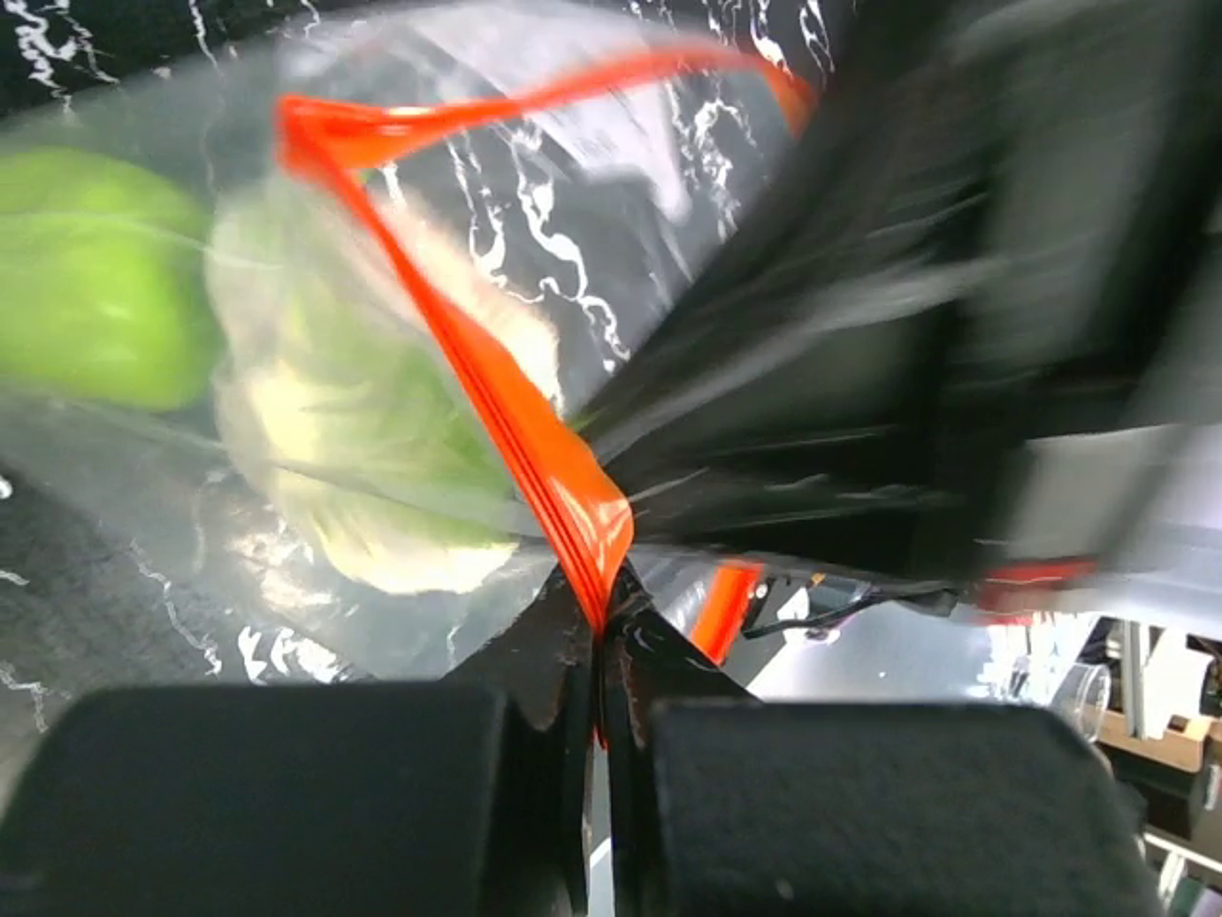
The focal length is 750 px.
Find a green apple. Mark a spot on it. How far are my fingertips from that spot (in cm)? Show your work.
Where the fingertips would meet: at (604, 562), depth ≈ 14.9 cm
Green apple: at (84, 277), depth ≈ 26.1 cm
Forward = object depth - fingertip depth = 26.1 - 14.9 = 11.2 cm
Right of the fingertips ≈ -18.5 cm
Down from the fingertips ≈ -8.6 cm
Distance = √(forward² + right² + down²) = √(11.2² + (-18.5)² + (-8.6)²) = 23.3 cm
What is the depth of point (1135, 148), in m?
0.07
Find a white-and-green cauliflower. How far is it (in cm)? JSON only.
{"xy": [354, 449], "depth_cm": 32.4}
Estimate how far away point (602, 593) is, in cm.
11.1
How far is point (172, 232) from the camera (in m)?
0.28
